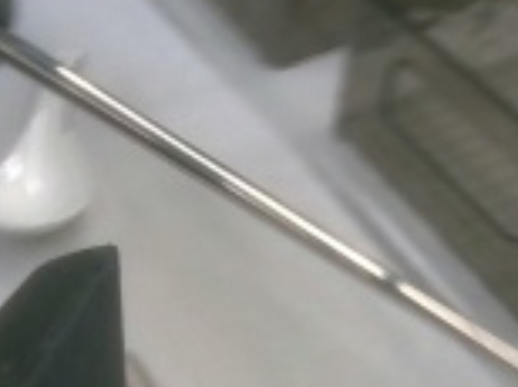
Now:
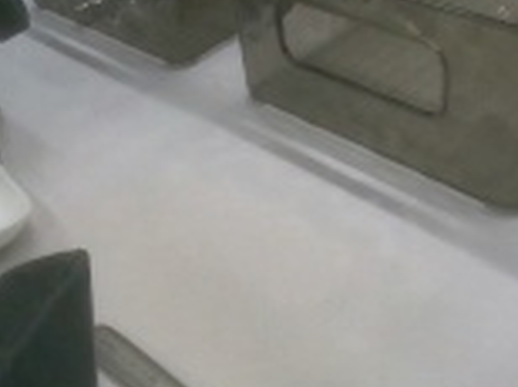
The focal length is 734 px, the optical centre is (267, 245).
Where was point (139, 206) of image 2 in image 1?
[193, 223]
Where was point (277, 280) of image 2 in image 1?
[308, 357]
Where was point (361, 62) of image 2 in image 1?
[460, 158]
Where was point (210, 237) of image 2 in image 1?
[254, 283]
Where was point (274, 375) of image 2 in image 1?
out of view
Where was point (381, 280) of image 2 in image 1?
out of view
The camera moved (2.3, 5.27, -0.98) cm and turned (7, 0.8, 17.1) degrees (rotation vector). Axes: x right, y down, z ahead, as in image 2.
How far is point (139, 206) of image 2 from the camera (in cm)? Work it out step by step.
Same point in image 1: (193, 223)
Lens distortion: small
With the camera's turn undone = (193, 223) rotated by (-7, -0.8, -17.1) degrees = (192, 336)
Parallax in y = 336 - 206 = 130 px
Pixels from centre = 336 - 245 = 91 px
Depth = (focal length * move down - pixels from centre * move ahead) / parallax = (734 * 5.27 - 91 * (-0.98)) / 130 = (3868.18 - (-89.18)) / 130 = 3957.36 / 130 = 30.4 cm
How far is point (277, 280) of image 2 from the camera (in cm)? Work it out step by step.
Same point in image 1: (308, 357)
Lens distortion: small
With the camera's turn undone = (308, 357) rotated by (-7, -0.8, -17.1) degrees = (344, 433)
Parallax in y = 433 - 280 = 153 px
Pixels from centre = 433 - 245 = 188 px
Depth = (focal length * move down - pixels from centre * move ahead) / parallax = (734 * 5.27 - 188 * (-0.98)) / 153 = (3868.18 - (-184.24)) / 153 = 4052.42 / 153 = 26.5 cm
